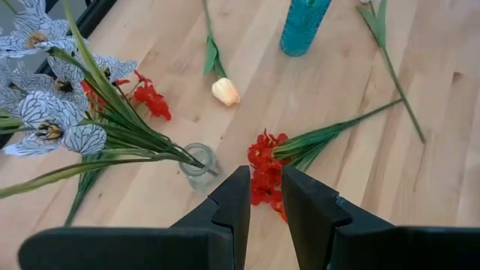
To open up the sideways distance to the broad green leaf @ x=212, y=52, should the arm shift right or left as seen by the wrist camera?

Right

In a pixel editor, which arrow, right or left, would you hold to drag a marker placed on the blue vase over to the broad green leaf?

Left

